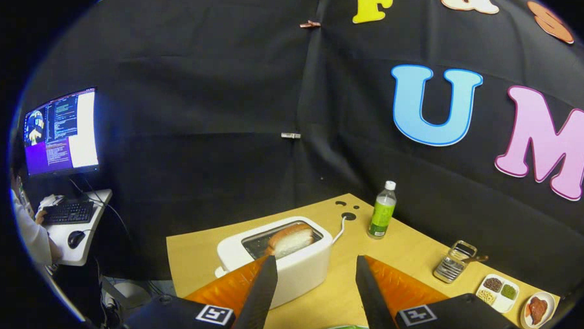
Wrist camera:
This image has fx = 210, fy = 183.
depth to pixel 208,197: 94.9 centimeters
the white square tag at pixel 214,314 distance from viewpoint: 6.5 centimeters
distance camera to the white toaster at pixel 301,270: 32.2 centimeters
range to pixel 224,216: 101.4 centimeters
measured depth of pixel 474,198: 46.1 centimeters
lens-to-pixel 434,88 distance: 55.0 centimeters
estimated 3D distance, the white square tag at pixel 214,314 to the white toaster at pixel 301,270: 29.4 centimeters
